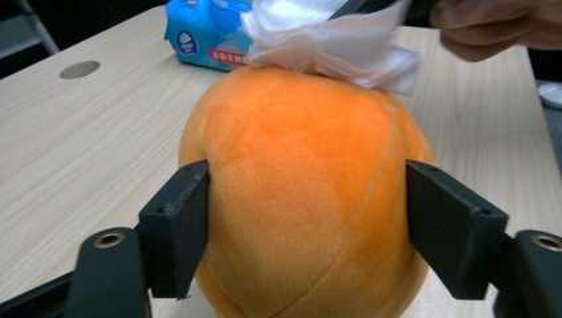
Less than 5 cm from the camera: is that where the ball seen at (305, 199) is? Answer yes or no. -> no
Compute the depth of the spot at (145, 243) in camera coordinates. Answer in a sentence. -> The spot at (145, 243) sits about 6.6 cm away.
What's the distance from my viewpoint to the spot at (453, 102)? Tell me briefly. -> Depth: 27.4 cm.
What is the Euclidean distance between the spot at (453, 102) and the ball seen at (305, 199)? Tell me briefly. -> 26.4 cm or so.
